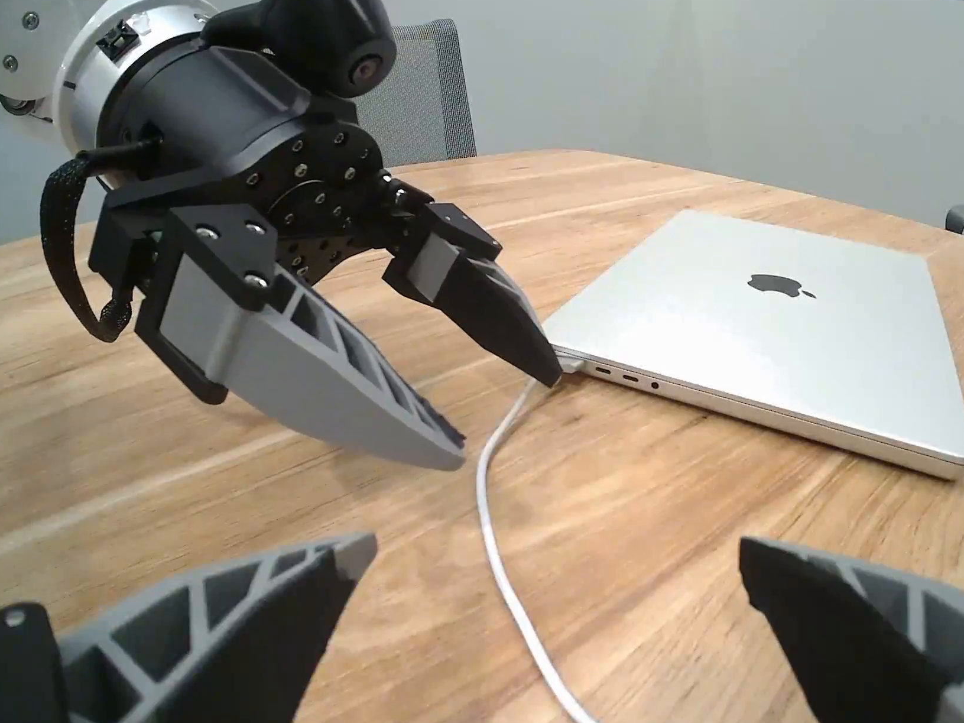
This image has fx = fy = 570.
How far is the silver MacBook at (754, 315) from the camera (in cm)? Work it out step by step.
True size ≈ 21.8 cm
Opposite edges: (604, 272), (957, 374)
Apparent size = √((957 - 604)² + (374 - 272)²) = 367 px
Depth = focal length · true size / apparent size = 570 · 21.8 / 367 = 33.9 cm
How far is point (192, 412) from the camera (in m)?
0.26
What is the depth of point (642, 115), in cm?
260.6
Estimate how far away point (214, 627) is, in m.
0.07
